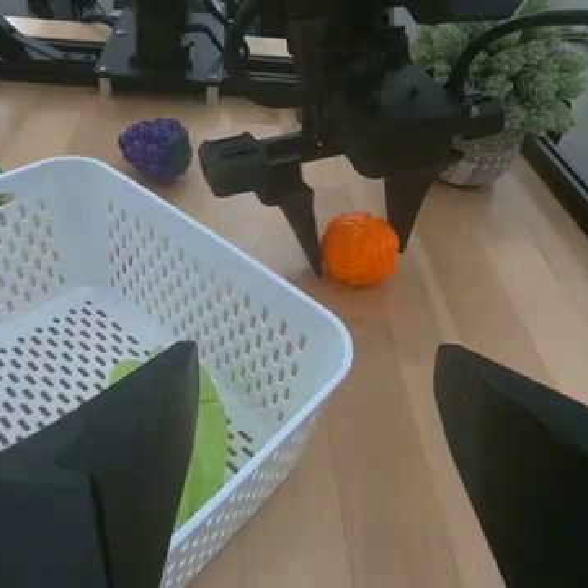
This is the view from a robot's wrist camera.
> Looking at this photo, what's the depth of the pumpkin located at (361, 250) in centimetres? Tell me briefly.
Roughly 34.2 cm from the viewpoint.
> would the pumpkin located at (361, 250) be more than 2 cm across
yes
